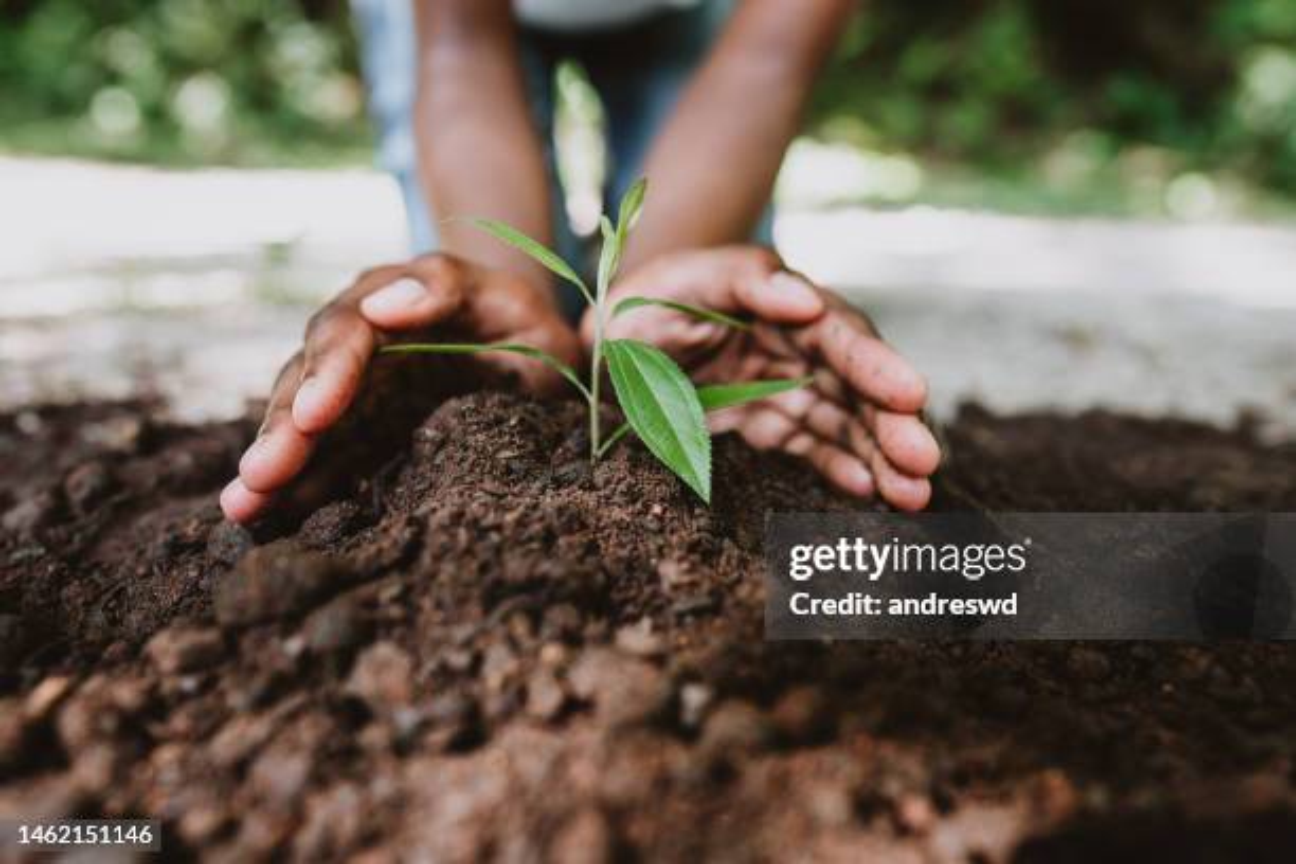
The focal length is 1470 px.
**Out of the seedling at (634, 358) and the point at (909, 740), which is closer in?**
The point at (909, 740) sits closer.

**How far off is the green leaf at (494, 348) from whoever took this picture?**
It's about 606 mm away.

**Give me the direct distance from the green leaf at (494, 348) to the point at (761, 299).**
It's about 168 mm.

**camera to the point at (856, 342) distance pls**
It's 698 mm away.

